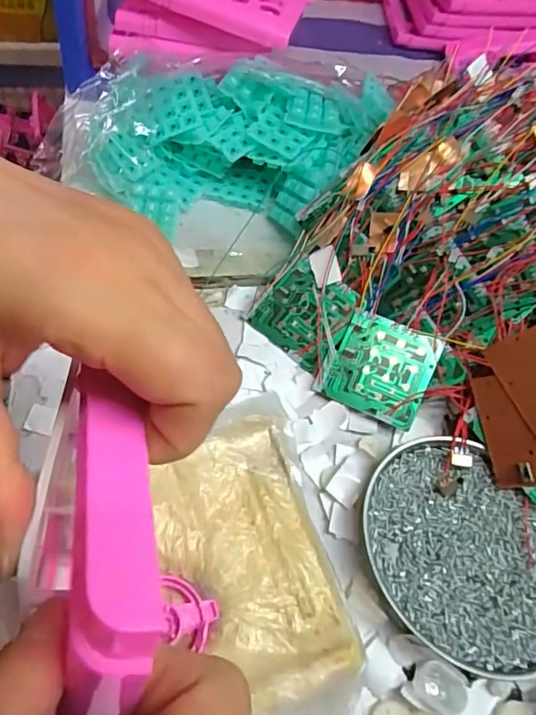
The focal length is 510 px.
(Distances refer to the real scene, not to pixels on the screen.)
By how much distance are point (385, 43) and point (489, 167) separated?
35.3cm

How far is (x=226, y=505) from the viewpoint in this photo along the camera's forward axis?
1.074 feet

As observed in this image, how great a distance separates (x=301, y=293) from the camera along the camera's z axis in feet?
1.374

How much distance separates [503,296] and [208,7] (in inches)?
14.58

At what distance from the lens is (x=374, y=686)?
32.2 centimetres

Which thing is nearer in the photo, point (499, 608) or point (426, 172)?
point (499, 608)

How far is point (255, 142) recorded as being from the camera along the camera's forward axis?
1.449 ft

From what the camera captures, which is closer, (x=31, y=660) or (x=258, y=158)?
(x=31, y=660)

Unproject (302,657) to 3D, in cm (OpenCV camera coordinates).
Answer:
(1.5, 15.8, 29.3)

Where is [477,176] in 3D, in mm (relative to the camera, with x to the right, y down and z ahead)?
(153, -139, 398)

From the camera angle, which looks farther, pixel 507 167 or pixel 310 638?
pixel 507 167

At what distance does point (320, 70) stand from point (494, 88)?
161 mm

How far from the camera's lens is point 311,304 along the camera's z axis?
418 millimetres

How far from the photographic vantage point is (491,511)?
377 millimetres

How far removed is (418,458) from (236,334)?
162mm

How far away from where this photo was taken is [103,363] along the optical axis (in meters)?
0.120

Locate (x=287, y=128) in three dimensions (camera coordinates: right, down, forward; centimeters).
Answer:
(1.4, -20.7, 44.4)

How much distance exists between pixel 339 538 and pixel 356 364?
0.411 ft

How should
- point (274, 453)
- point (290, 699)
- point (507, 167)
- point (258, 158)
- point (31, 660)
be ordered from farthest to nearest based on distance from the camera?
point (258, 158), point (507, 167), point (274, 453), point (290, 699), point (31, 660)

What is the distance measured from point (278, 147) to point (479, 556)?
34.7cm

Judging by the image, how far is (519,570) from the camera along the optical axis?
361 millimetres

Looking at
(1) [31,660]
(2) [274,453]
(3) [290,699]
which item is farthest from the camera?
(2) [274,453]

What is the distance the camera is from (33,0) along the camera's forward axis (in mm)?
1375
